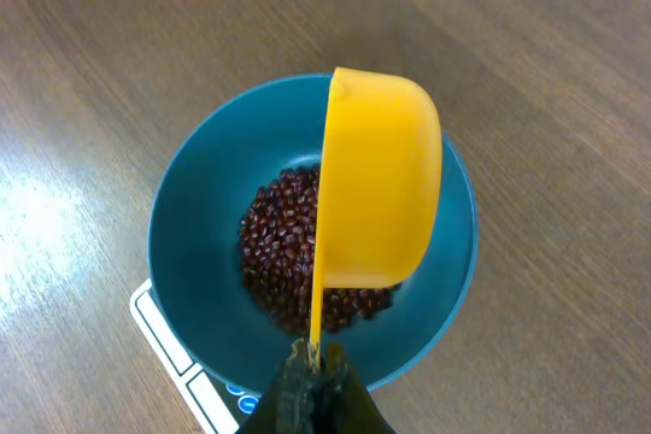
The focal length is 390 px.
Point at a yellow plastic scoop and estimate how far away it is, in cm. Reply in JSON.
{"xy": [380, 164], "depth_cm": 9.1}
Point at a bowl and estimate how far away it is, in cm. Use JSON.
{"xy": [259, 136], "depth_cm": 24.8}
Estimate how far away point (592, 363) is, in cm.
25.1
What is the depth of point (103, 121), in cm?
36.0
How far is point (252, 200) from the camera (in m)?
0.27
